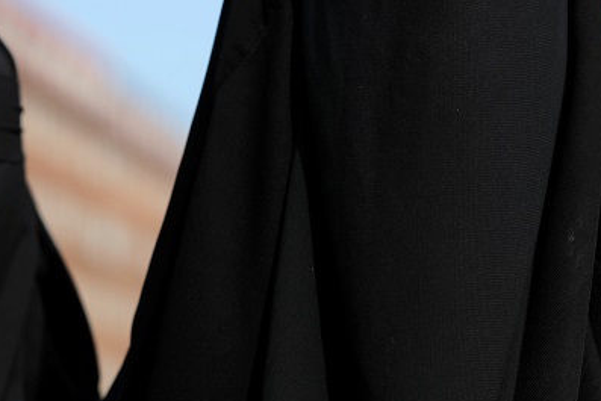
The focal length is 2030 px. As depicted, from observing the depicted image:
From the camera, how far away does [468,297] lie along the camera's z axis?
2437 mm

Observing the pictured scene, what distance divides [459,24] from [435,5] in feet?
0.13

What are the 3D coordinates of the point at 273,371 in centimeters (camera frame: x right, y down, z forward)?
(-3, 21, 249)

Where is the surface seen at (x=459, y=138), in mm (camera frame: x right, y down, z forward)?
(195, -76, 2506)

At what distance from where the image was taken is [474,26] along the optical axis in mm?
2574

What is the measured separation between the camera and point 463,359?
2.41 metres

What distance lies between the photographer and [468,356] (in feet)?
7.93

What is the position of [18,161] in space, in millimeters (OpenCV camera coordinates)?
(-533, -74, 3838)

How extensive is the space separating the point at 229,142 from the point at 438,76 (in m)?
0.31

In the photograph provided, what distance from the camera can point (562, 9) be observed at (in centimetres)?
262

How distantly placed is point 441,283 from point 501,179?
0.50 feet

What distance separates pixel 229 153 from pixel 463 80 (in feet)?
1.12

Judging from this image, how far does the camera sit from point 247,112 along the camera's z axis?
270cm

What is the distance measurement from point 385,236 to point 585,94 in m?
0.31

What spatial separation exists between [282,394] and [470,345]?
0.24m

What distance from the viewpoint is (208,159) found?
2695mm

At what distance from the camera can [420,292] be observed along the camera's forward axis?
2.45m

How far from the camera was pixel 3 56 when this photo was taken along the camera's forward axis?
3926 millimetres
